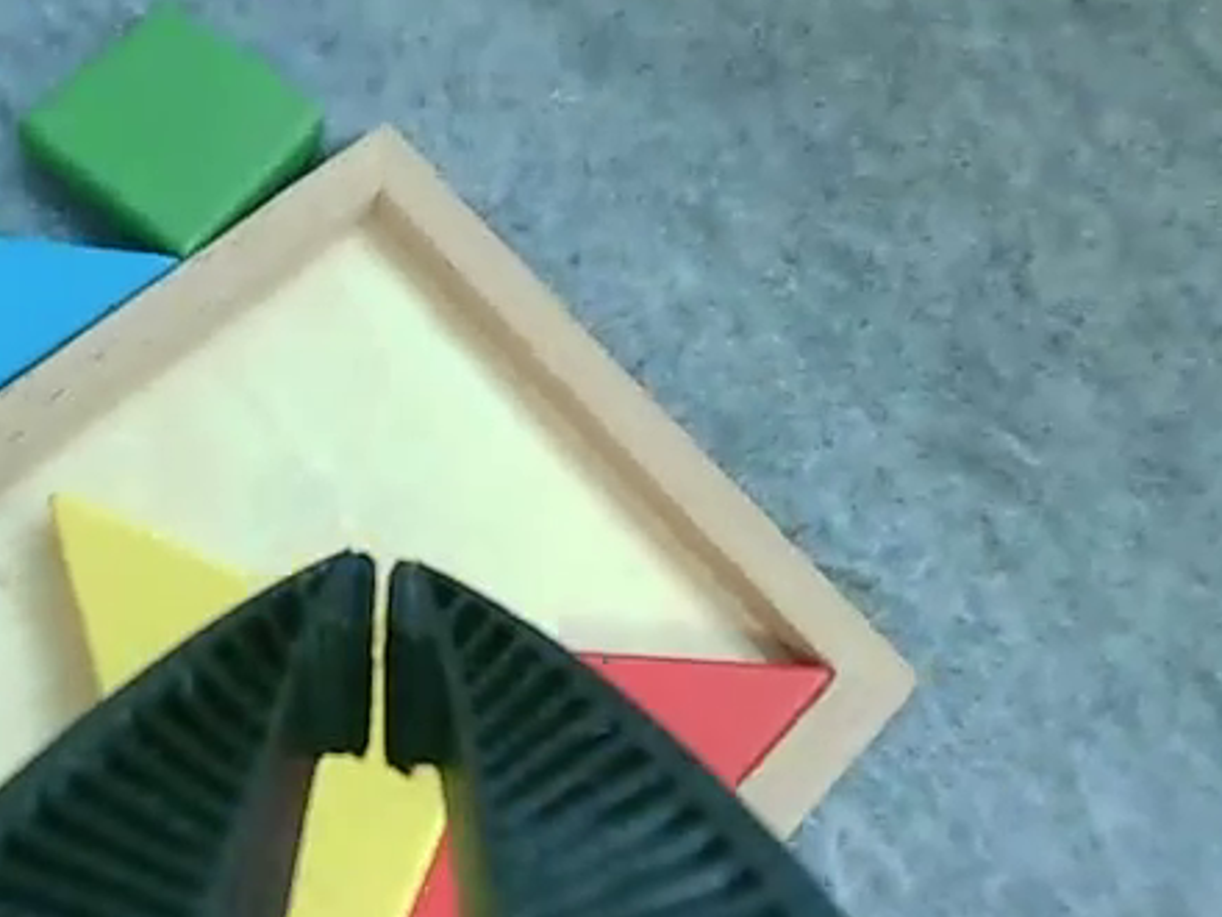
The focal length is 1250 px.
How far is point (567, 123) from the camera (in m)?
0.221
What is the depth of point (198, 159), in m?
0.196
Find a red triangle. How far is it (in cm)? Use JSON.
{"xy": [731, 712], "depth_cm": 17.7}
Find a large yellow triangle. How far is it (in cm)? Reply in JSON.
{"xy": [143, 590], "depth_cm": 17.0}
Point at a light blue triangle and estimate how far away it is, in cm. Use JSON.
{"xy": [9, 298], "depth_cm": 18.3}
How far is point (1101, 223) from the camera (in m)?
0.233
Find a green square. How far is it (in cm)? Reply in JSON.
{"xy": [176, 129], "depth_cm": 19.7}
